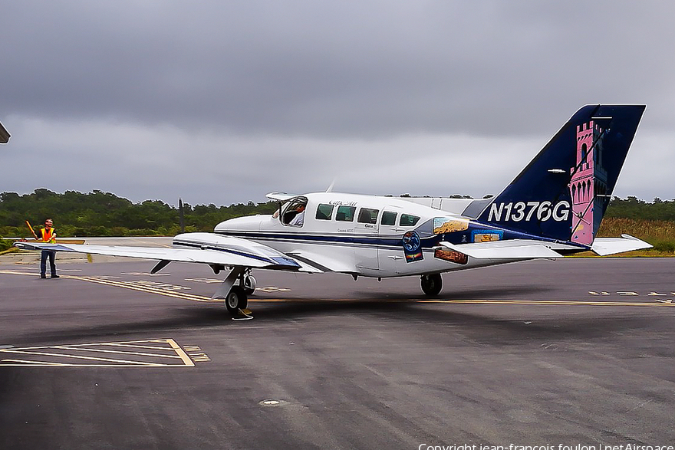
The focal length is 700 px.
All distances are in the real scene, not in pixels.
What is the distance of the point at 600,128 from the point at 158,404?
12.3 metres

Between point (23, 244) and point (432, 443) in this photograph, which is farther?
point (23, 244)

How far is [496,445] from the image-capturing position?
671 cm

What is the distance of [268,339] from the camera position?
43.4ft

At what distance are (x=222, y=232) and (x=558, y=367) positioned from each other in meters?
12.3

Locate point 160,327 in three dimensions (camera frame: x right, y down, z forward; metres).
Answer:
(-3.74, 2.18, 14.78)

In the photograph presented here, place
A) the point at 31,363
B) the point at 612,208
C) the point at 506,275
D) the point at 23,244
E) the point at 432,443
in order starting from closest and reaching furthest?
the point at 432,443 → the point at 31,363 → the point at 23,244 → the point at 506,275 → the point at 612,208

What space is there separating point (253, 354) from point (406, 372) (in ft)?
9.34

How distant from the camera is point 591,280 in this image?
998 inches

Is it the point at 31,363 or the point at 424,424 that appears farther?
the point at 31,363

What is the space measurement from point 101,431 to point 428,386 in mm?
4158

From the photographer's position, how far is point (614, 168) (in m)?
16.4

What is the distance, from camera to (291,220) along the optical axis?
19.3 m

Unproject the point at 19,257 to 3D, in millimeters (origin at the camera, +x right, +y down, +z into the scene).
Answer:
(-18289, 1854, 40122)

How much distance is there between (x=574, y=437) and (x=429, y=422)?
4.83 feet

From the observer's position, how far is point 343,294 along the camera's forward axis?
21182 millimetres

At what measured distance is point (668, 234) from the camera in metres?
45.5

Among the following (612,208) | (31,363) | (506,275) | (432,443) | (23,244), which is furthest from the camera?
(612,208)

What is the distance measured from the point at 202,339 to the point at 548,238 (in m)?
8.25

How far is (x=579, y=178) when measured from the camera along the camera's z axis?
16381 millimetres

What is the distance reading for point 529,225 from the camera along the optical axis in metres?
16.4

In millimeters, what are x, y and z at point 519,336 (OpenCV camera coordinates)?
(3448, 2120, 13232)

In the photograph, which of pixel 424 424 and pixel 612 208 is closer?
pixel 424 424
